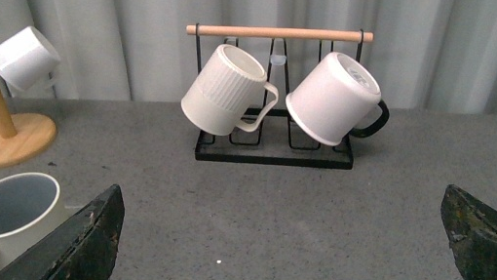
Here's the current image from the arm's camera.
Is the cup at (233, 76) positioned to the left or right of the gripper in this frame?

Left

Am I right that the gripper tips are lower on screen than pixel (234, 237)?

No

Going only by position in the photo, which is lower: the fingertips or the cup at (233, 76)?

The fingertips

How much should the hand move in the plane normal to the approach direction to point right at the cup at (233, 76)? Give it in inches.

Left 0.8in, then down 5.3in

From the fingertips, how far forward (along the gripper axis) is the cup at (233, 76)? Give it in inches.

~14.0in

